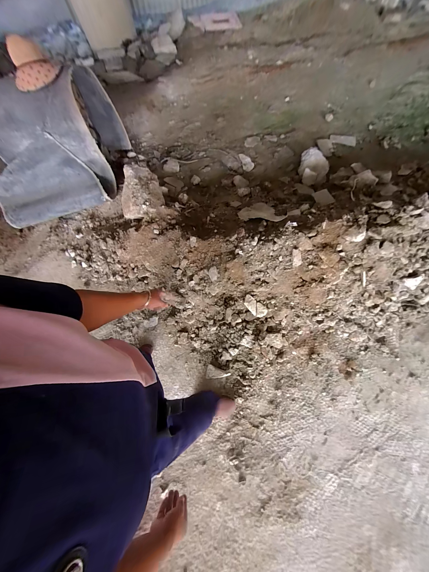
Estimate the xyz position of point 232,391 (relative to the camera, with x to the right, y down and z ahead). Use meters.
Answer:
(0.106, 0.614, 1.226)

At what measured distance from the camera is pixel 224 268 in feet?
4.128

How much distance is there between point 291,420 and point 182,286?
98.8 centimetres

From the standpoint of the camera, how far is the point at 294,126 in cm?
216.1

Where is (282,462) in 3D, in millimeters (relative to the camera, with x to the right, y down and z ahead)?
(360, 933, 1110)

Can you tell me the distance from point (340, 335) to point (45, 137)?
2300mm

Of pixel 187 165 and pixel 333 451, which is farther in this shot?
pixel 187 165

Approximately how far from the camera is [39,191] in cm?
162.3

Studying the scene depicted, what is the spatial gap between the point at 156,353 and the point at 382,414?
1.338m

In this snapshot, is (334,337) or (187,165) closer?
(334,337)

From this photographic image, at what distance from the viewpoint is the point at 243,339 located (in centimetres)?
123.6

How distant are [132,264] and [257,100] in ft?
7.050

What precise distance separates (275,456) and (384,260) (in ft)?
4.065

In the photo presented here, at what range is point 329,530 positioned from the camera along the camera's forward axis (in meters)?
1.003

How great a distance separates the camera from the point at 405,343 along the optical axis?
50.91 inches

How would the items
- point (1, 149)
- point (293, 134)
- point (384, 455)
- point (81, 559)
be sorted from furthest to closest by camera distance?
point (293, 134) → point (1, 149) → point (384, 455) → point (81, 559)

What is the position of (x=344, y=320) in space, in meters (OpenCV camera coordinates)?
(0.786, 0.211, 1.271)

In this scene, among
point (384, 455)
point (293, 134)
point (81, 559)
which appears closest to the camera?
point (81, 559)

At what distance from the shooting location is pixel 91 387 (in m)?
0.232

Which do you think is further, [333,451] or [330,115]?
[330,115]

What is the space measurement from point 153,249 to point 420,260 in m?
1.694

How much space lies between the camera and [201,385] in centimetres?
125.5

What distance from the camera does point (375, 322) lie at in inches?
51.00
